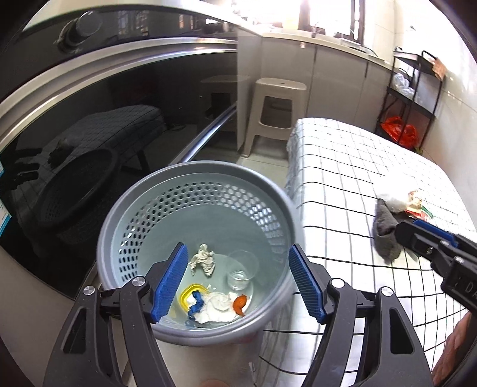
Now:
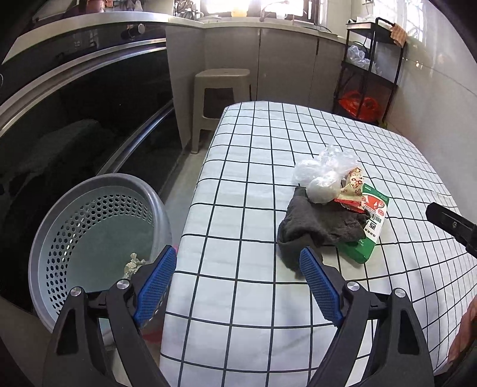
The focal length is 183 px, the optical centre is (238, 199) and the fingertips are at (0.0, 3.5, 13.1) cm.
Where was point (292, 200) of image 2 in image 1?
[380, 207]
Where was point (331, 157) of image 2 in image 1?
[400, 179]
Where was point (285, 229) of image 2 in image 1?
[380, 226]
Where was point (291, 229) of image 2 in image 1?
[386, 226]
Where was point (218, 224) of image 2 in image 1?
[331, 220]
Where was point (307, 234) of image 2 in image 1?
[393, 231]
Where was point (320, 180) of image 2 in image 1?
[397, 195]
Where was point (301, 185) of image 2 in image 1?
[381, 198]
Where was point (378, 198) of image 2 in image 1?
[426, 214]
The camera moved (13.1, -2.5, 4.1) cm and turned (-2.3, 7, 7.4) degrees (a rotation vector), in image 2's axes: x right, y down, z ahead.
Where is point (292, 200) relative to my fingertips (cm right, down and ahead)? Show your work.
Match in image 1: (380, 207)
Lens distortion: too large to triangulate
Estimated depth ≈ 21.3 cm
Right of the camera ≈ 6.5 cm
Down from the camera ≈ 0.2 cm
From the fingertips = (right, down, depth) - fingertips = (6.5, 0.2, 21.3) - (0.0, 3.5, 13.1) = (6.5, -3.3, 8.2) cm
If I closed now, would that point be between the fingertips? no
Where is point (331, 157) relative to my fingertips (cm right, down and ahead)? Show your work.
Match in image 1: (400, 179)
Lens distortion: too large to triangulate
Estimated depth ≈ 23.1 cm
Right of the camera ≈ 13.1 cm
Down from the camera ≈ -5.9 cm
From the fingertips = (right, down, depth) - fingertips = (13.1, -5.9, 23.1) - (0.0, 3.5, 13.1) = (13.1, -9.4, 10.0) cm
If I closed now, would that point be between the fingertips? no
